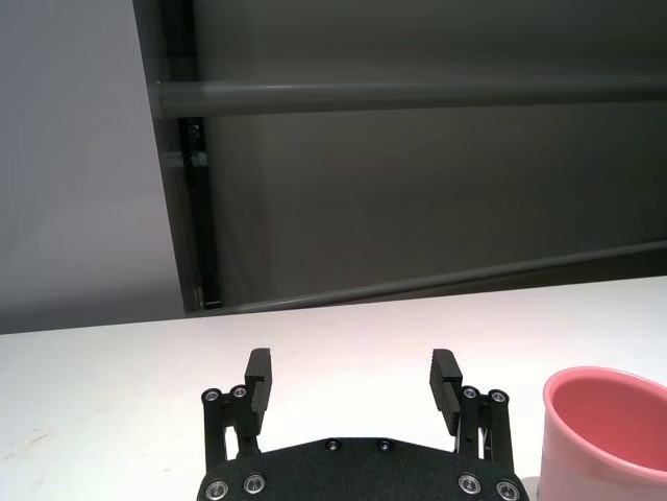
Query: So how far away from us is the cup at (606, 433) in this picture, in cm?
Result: 21.1 cm.
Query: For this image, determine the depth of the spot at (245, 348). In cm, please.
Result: 38.6 cm.
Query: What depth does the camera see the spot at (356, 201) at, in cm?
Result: 90.5 cm.
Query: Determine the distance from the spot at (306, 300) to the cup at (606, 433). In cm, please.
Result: 56.4 cm.
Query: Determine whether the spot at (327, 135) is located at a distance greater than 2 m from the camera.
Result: No.
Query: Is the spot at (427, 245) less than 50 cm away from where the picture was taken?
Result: No.
